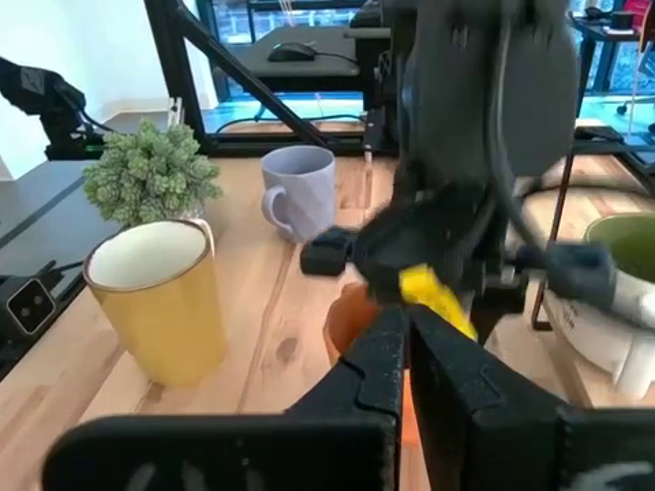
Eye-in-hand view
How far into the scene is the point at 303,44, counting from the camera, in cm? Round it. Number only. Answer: 121
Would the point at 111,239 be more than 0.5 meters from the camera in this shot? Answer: No
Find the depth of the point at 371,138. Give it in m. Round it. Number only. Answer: 0.77
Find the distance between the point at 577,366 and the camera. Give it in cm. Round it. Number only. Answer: 31
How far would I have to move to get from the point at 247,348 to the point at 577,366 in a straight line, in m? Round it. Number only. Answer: 0.28
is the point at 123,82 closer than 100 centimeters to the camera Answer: No
